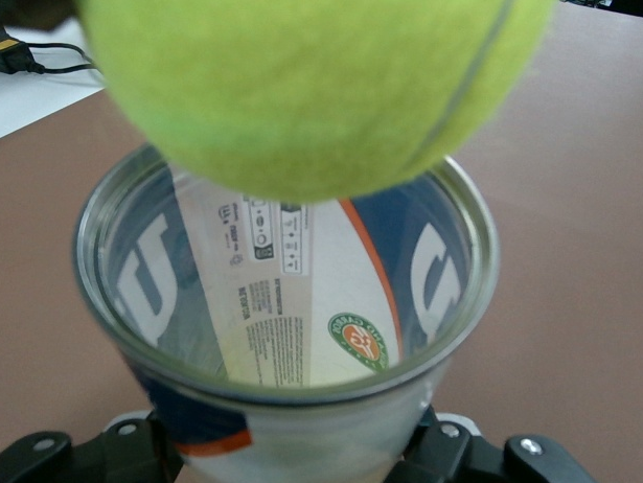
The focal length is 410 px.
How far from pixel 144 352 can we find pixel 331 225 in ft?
0.31

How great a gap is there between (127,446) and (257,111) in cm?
9.0

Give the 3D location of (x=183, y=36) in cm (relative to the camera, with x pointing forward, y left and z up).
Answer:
(6.6, 2.2, 3.3)

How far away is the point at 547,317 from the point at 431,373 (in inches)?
10.58

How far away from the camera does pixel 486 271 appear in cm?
10.3

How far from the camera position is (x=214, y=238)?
163mm

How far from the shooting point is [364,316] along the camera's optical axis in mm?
188

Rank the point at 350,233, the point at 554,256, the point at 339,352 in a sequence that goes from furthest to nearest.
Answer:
the point at 554,256, the point at 339,352, the point at 350,233

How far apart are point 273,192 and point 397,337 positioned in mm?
120

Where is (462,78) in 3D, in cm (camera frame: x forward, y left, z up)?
(7.5, -2.6, 3.0)

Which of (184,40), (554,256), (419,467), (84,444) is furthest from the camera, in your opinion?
(554,256)

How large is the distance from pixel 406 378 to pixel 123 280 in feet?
0.30

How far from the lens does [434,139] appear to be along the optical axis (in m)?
0.09

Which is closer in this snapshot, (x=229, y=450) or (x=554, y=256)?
(x=229, y=450)

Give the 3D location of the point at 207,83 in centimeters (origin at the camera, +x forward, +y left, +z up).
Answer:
(7.0, 2.0, 2.7)

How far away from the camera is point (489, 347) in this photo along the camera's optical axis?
289 mm

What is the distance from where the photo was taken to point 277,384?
0.727 feet

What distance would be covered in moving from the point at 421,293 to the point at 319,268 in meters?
0.05

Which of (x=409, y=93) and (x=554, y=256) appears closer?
(x=409, y=93)

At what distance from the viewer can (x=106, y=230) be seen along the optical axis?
113mm

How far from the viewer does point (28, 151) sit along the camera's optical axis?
1.382 ft

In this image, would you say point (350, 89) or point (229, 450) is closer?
point (350, 89)

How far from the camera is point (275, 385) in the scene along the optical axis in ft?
0.72
